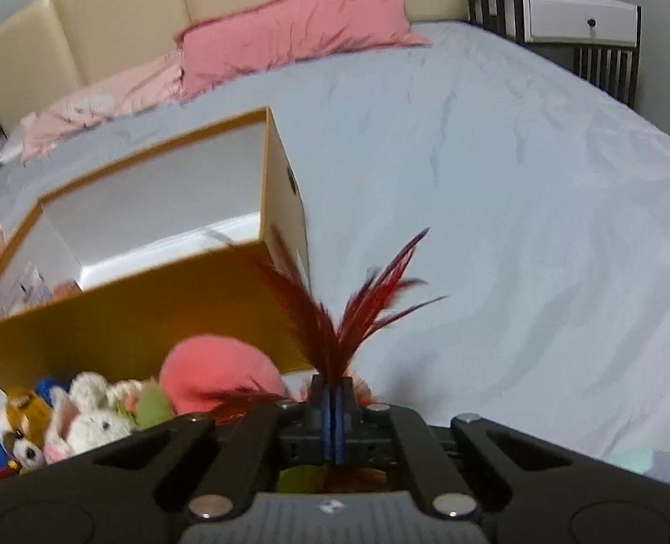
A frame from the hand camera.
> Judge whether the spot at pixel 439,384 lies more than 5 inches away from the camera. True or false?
true
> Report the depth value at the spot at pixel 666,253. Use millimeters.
About 302 millimeters from the camera.
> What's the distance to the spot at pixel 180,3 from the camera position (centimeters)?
It's roughly 110.6 centimeters from the lens.
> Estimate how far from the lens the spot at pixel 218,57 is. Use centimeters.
103.4 centimeters from the camera.
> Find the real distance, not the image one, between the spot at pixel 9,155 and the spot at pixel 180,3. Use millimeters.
approx 863 millimeters
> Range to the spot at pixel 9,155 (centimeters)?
118.5 centimeters or so.
